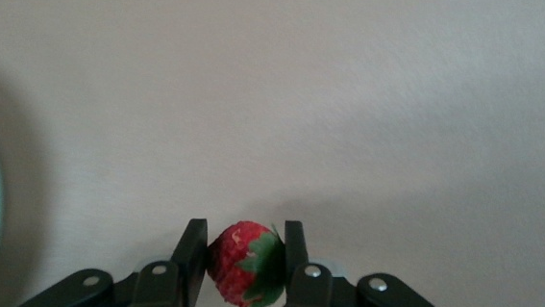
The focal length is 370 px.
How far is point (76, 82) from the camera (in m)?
0.21
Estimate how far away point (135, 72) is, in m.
0.22
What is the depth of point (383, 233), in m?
0.21
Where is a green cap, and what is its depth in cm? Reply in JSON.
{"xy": [244, 264], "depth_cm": 13.6}
